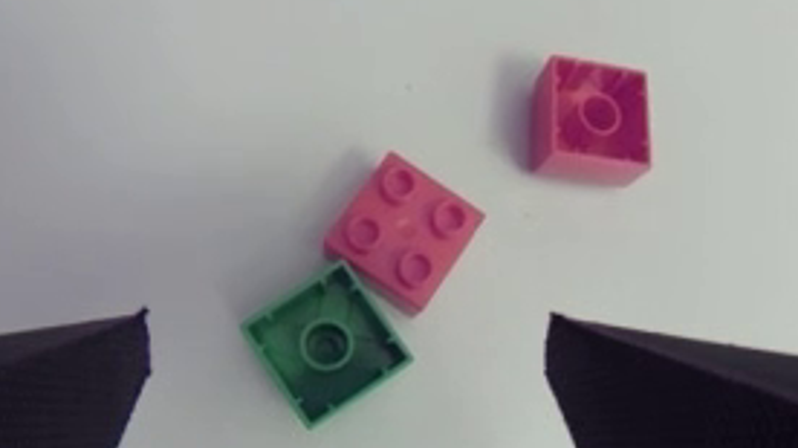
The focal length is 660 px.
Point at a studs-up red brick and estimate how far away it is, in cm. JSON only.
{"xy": [403, 229], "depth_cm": 17.3}
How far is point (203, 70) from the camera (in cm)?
20.6
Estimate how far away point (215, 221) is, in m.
0.190
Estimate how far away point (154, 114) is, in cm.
20.1
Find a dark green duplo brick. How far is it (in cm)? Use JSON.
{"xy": [319, 336], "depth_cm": 16.6}
